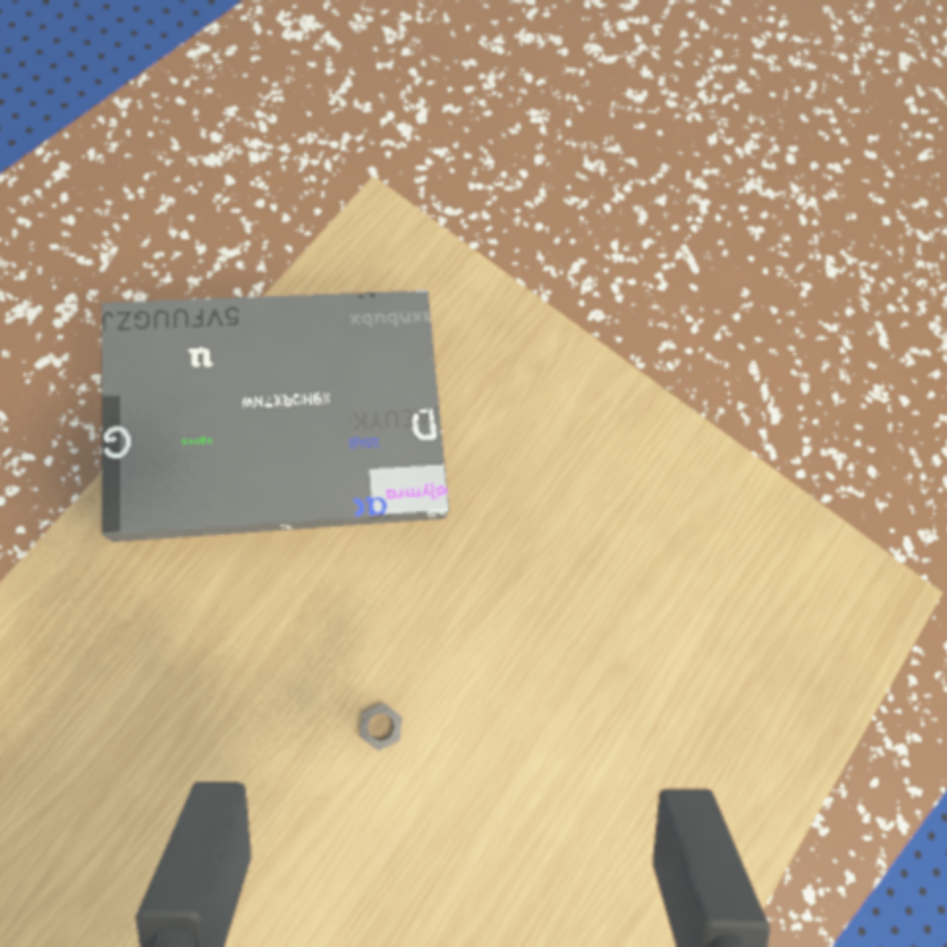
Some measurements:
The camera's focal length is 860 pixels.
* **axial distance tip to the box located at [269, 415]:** 306 mm
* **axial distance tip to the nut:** 238 mm
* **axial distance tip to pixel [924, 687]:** 289 mm
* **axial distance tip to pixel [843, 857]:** 239 mm
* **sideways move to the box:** left 92 mm
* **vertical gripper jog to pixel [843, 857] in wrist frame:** down 224 mm
